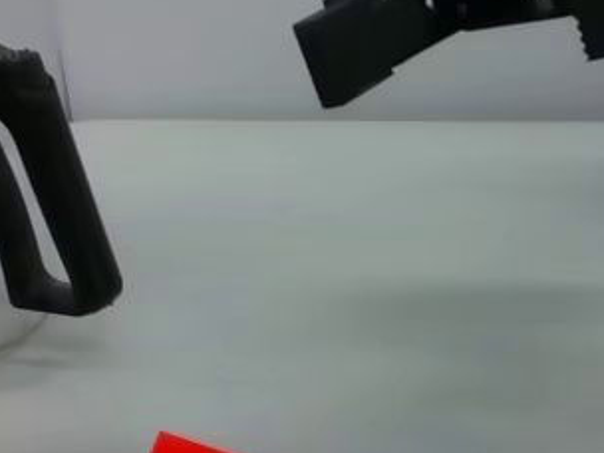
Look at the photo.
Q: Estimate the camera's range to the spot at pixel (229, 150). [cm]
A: About 74.4 centimeters
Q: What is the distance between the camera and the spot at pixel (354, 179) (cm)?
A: About 65.9 centimeters
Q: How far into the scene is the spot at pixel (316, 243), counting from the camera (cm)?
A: About 55.6 centimeters
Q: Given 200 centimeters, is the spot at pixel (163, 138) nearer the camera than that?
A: Yes
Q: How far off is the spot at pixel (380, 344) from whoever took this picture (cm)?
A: About 43.7 centimeters
